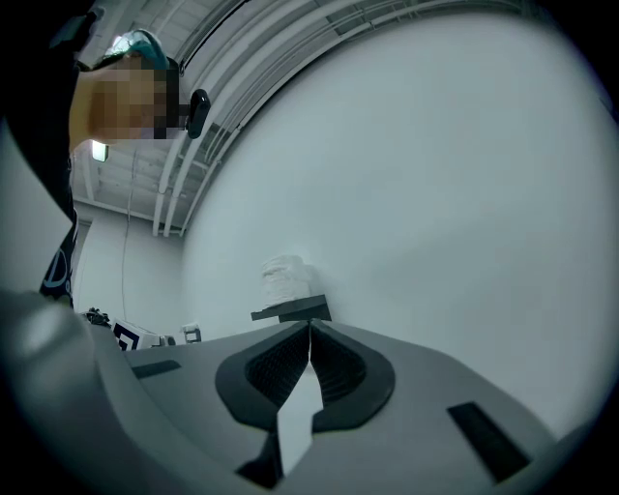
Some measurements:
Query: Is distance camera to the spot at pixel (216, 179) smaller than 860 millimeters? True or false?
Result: False
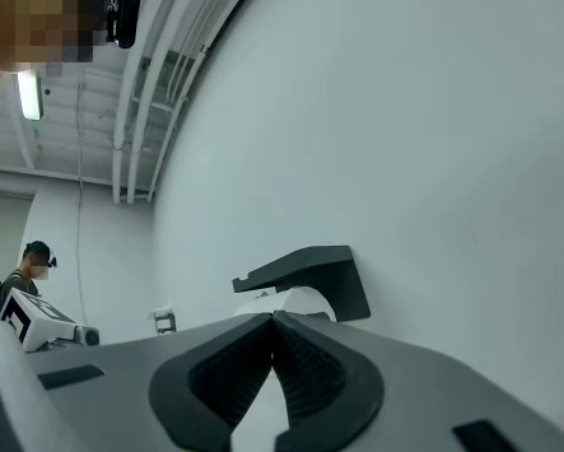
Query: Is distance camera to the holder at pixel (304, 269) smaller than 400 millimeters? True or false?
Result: True
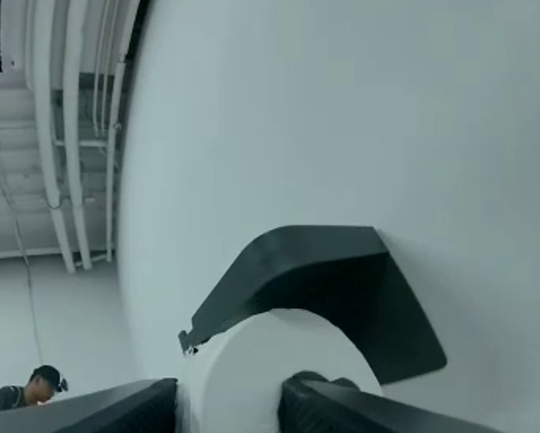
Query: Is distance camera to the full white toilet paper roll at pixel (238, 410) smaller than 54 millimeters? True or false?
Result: False
